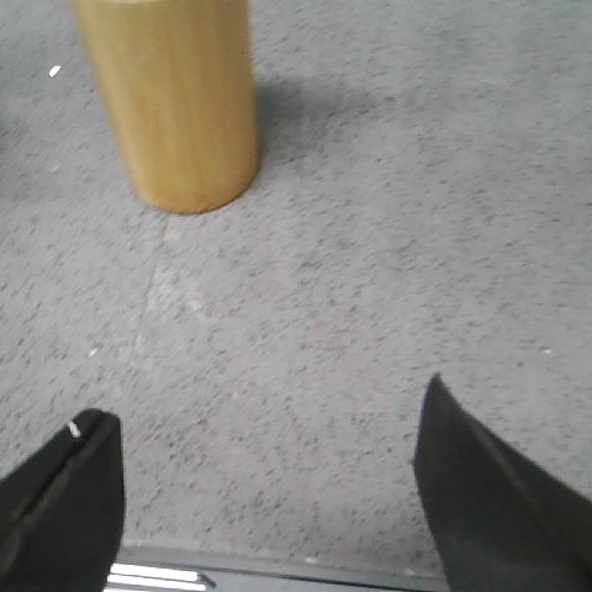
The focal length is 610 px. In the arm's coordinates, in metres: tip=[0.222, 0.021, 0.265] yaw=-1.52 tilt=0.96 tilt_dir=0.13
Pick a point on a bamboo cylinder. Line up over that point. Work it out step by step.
Bamboo cylinder: pixel (172, 61)
Where the gripper would land: (312, 581)
Error right in the image ≈ -0.043 m
Error up in the image ≈ 0.187 m
Image right, in the arm's axes = (cos(yaw), sin(yaw)) = (cos(-1.52), sin(-1.52)) = (0.051, -0.999)
Image up, in the arm's axes = (-sin(yaw), cos(yaw)) = (0.999, 0.051)
Move = error right × image right + error up × image up = -0.043 × (0.051, -0.999) + 0.187 × (0.999, 0.051) = (0.185, 0.052) m
Target = tip + move = (0.222, 0.021) + (0.185, 0.052) = (0.407, 0.073) m
Distance to move = √(0.185² + 0.052²) = 0.192 m
Lined up already (within 0.02 m)? 0.192 ≥ 0.02, so no
